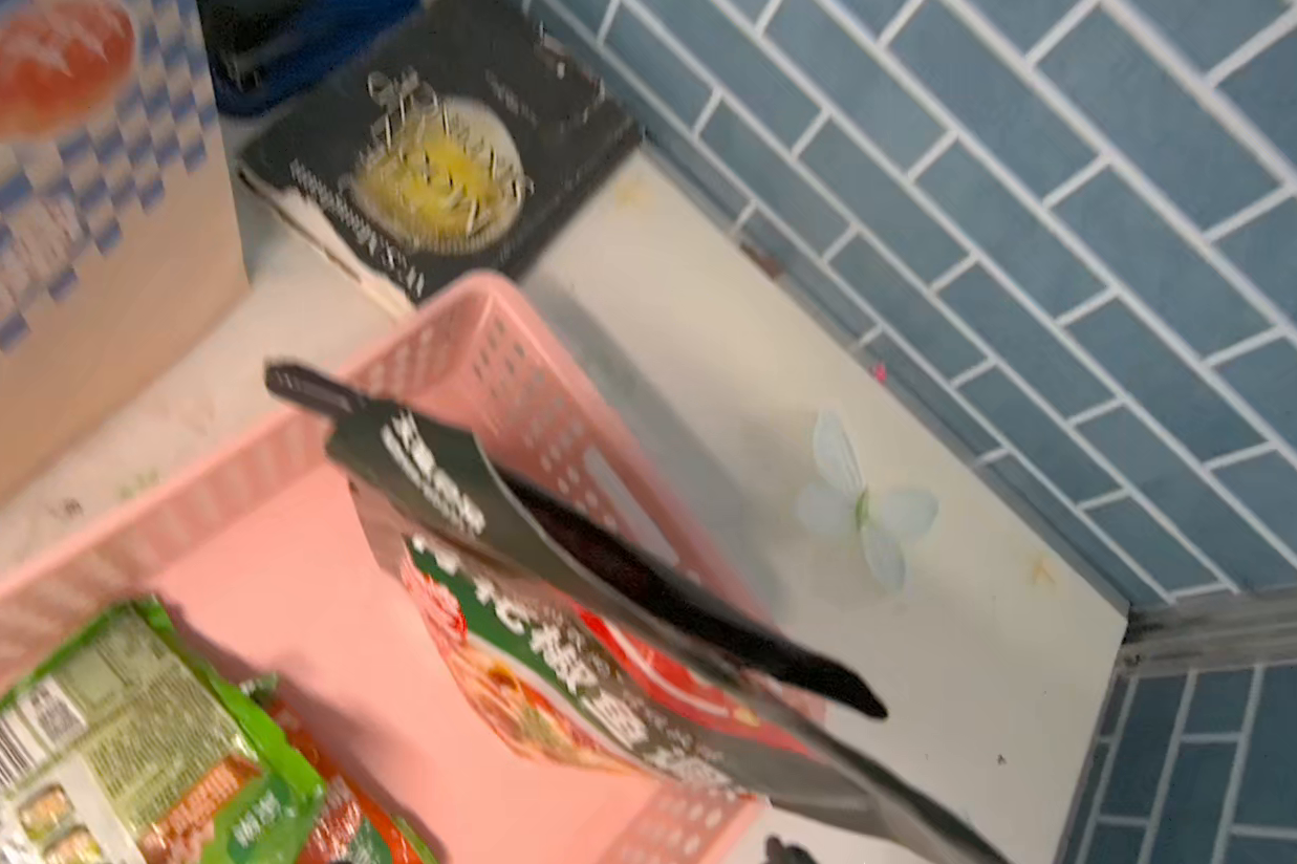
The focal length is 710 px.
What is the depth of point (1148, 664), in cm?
51.0
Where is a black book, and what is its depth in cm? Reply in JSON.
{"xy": [445, 153], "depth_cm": 44.1}
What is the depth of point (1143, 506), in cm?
45.3
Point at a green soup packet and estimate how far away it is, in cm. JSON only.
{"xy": [102, 826], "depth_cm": 28.4}
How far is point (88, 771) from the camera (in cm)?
29.1
